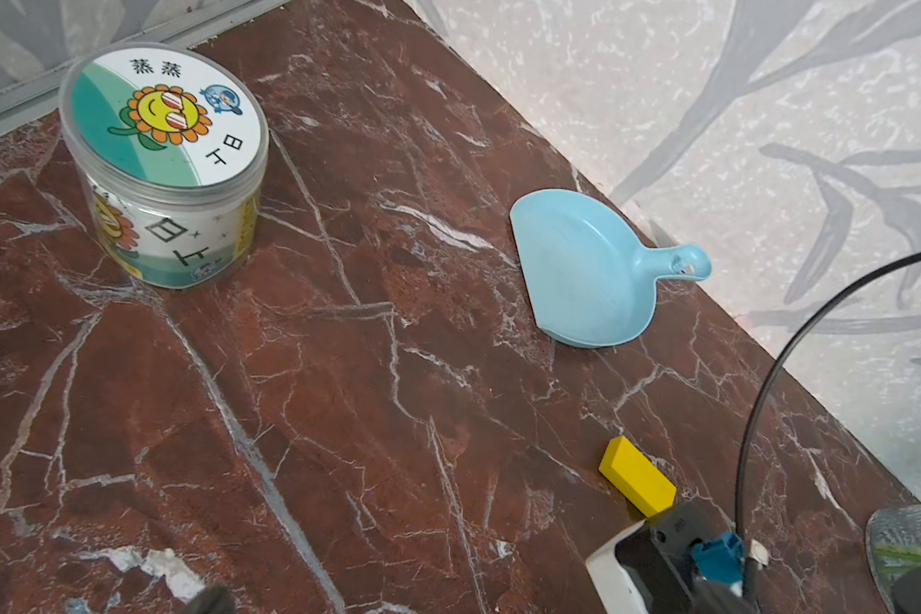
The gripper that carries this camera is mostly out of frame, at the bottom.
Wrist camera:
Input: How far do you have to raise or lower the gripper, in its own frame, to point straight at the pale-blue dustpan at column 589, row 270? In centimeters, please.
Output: 5.9 cm down
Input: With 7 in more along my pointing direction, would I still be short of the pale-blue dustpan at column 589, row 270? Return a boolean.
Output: true
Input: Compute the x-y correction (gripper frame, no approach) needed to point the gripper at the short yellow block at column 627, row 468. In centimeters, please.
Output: 12.7 cm to the right, then 15.8 cm down
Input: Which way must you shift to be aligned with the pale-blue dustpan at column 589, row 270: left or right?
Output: right
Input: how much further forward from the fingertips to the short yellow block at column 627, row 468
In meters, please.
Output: 0.220 m
